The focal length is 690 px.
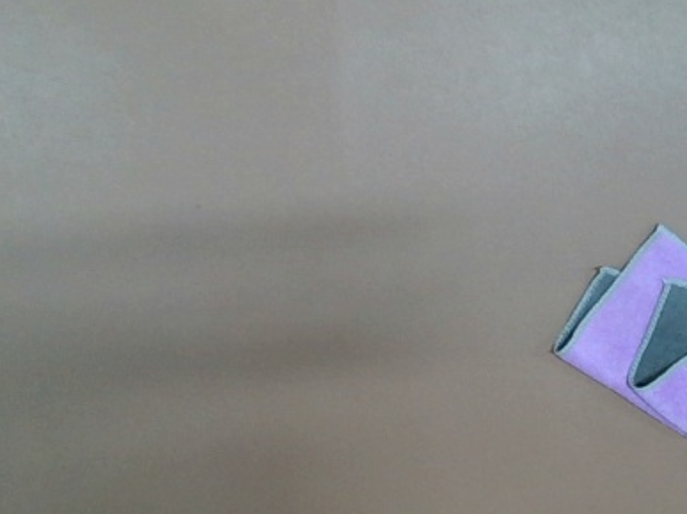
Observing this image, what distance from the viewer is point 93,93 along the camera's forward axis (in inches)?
23.98

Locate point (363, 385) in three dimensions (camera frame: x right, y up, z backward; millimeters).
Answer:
(19, -117, -623)

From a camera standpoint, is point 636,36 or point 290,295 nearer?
point 636,36

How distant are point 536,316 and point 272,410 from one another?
256mm

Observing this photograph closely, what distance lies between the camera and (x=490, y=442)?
24.23 inches

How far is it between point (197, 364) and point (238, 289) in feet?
0.27

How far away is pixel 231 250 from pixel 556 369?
306mm

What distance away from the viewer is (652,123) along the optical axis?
544mm

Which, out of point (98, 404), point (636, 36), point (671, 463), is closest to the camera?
point (636, 36)

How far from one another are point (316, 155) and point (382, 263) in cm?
10.7

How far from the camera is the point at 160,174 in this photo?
614 mm

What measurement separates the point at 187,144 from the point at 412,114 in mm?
193

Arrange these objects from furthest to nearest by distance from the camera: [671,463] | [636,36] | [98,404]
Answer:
[98,404]
[671,463]
[636,36]

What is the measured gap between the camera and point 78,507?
2.257ft

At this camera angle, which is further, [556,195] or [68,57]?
[68,57]

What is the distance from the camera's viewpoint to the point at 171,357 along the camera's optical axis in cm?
64.4

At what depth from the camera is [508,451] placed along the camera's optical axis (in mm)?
614

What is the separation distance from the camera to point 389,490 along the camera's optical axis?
639 mm

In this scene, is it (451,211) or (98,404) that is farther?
(98,404)

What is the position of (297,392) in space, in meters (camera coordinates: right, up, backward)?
(-0.041, -0.125, -0.633)

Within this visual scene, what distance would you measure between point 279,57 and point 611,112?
276 millimetres

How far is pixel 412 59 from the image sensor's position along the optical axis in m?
0.56

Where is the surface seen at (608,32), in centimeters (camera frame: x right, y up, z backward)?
(21.2, 18.0, -53.7)
